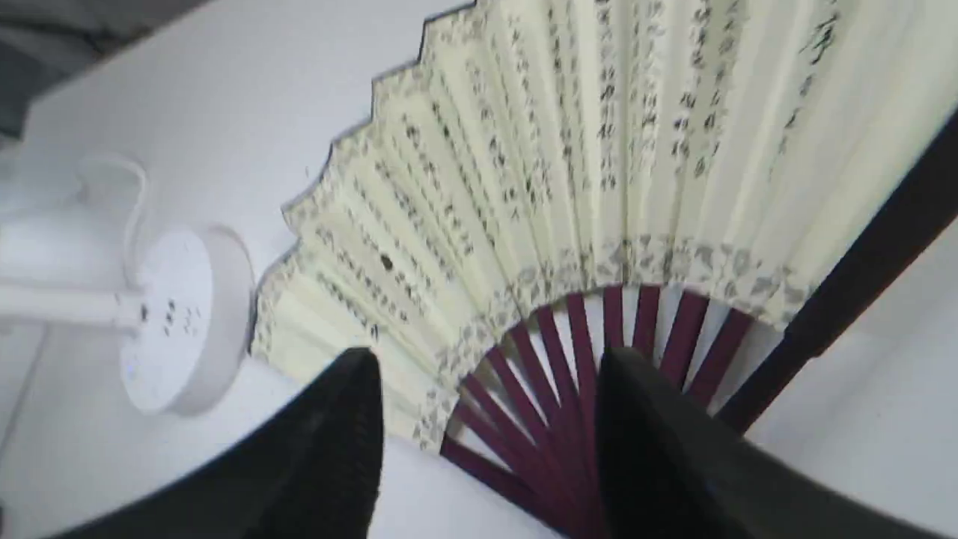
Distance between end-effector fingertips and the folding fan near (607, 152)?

About 21.3 centimeters

